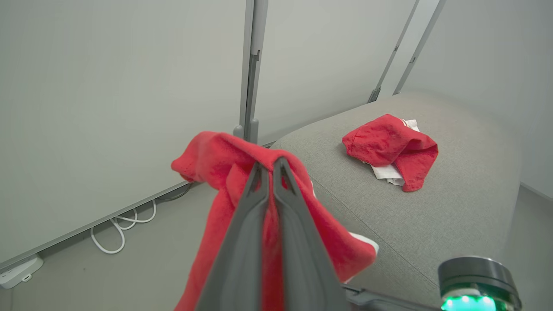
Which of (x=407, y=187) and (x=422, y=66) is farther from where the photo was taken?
(x=422, y=66)

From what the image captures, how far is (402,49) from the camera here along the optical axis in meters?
1.254

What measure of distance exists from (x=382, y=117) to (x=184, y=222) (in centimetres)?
69.0

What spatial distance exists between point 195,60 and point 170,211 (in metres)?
0.522

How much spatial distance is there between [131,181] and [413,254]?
2.346ft

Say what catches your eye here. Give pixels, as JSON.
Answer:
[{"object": "red cloth", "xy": [216, 156]}]

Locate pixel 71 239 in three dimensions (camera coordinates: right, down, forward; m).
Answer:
(-0.627, 0.283, 0.619)

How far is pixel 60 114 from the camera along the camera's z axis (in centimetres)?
41.5

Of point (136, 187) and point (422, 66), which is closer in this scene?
point (136, 187)

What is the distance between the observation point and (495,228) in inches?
16.28

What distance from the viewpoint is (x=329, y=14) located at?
77.5 centimetres

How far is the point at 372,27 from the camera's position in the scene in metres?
0.993

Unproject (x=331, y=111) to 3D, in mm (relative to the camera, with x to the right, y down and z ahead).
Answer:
(325, -213, 1218)

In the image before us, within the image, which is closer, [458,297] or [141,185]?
[458,297]

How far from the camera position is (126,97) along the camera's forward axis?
48.4 cm

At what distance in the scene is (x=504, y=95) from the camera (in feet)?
3.125

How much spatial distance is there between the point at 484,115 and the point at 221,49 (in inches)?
46.84

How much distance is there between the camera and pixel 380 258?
379mm
